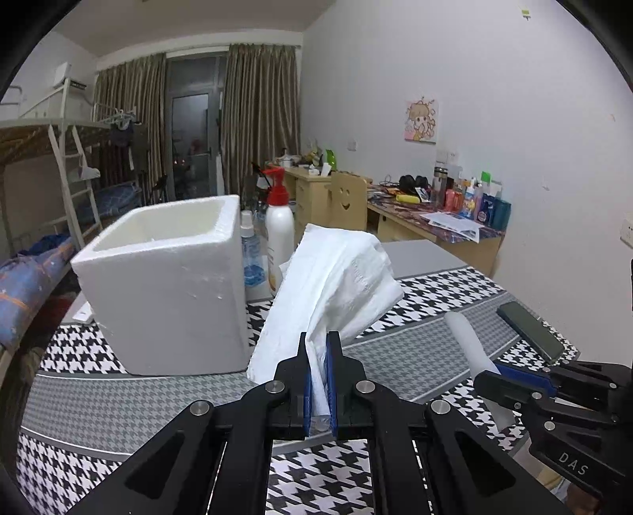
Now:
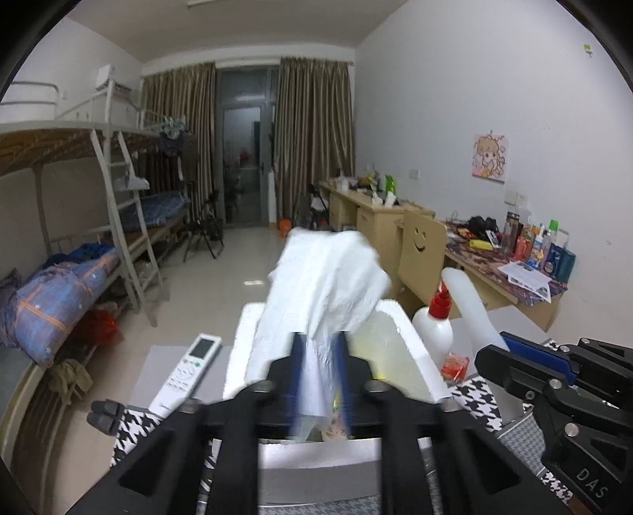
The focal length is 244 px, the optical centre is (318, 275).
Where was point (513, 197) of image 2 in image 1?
[444, 156]
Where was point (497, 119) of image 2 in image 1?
[428, 85]
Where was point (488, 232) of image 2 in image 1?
[417, 188]
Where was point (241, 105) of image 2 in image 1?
[190, 92]
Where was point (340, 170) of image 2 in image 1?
[284, 149]
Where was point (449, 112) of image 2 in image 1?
[384, 84]
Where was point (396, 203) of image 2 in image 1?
[331, 172]
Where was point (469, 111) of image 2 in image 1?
[402, 81]
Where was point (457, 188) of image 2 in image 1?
[392, 154]
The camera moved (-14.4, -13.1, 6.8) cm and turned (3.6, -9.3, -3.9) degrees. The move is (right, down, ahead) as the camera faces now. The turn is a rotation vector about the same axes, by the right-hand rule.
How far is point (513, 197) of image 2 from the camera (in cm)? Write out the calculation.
Match in image 1: (444, 156)
Lens distortion: too large to triangulate
Estimated depth ≈ 100.9 cm
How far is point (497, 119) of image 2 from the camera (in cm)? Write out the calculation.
Match in image 1: (428, 85)
Lens distortion: too large to triangulate
Estimated depth ≈ 95.0 cm
